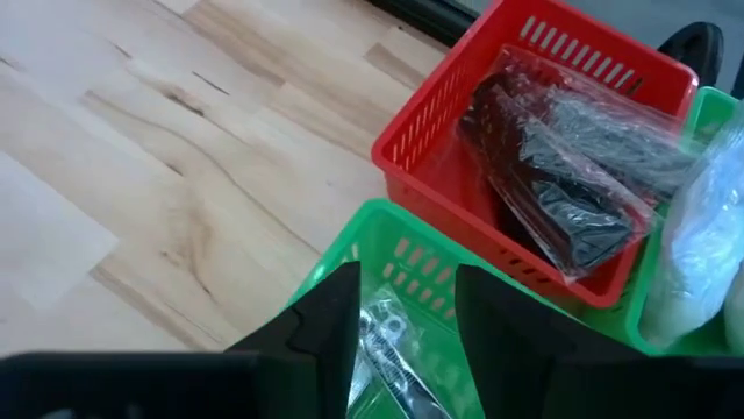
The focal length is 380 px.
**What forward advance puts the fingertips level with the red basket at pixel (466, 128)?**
approximately 13.4 cm

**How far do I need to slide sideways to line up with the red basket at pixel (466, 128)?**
right: 4.6 cm

